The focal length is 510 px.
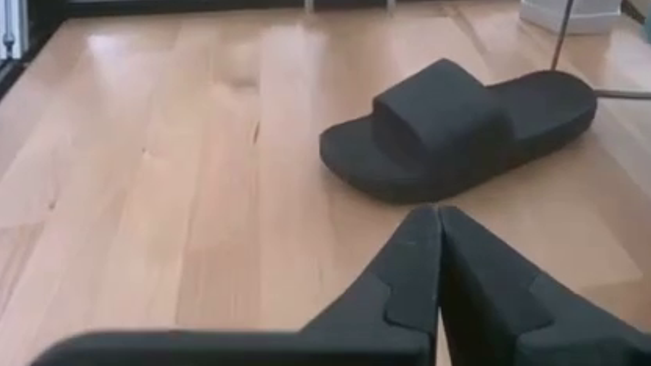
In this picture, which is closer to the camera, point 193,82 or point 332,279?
point 332,279

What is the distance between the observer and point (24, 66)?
0.567 metres

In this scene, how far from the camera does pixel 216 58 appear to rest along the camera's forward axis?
1.835 feet

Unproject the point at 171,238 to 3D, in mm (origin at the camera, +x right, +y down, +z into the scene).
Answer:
(-100, 36, 353)

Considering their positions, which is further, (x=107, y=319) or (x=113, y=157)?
(x=113, y=157)

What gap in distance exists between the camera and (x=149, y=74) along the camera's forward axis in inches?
21.09

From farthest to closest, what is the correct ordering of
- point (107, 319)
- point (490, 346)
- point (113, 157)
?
1. point (113, 157)
2. point (107, 319)
3. point (490, 346)

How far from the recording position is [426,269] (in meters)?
0.074

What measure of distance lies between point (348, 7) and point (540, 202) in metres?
0.412

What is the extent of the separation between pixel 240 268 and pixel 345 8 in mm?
440

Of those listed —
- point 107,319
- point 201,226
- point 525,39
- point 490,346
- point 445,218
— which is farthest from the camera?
point 525,39

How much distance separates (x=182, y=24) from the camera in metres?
0.637

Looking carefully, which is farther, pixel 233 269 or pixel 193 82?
pixel 193 82

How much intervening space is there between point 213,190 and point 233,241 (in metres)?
0.058

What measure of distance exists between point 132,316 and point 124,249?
0.186ft

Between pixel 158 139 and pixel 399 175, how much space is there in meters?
0.212

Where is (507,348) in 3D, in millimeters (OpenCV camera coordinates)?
(22, 20, 62)

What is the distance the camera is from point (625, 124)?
1.396 feet

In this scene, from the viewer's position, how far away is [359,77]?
1.682 feet

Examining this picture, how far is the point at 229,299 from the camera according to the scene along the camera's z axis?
31.1 cm

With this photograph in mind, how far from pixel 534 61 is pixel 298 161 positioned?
29.7 centimetres

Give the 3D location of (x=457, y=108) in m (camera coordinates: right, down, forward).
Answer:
(0.095, -0.053, 0.355)

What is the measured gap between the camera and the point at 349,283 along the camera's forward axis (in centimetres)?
31.4
